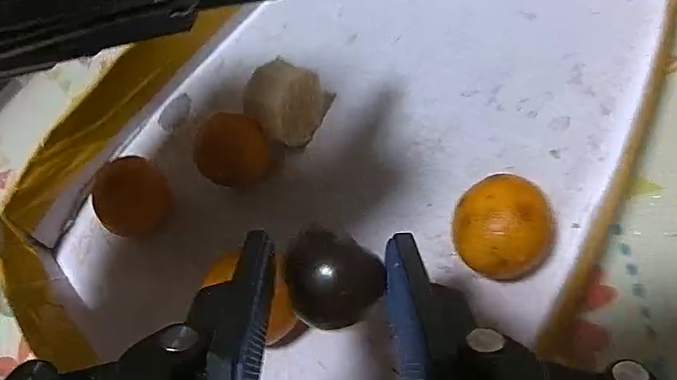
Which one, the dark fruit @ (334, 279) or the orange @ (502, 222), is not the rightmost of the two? The dark fruit.
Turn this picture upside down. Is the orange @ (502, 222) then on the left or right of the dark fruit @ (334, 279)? Left.
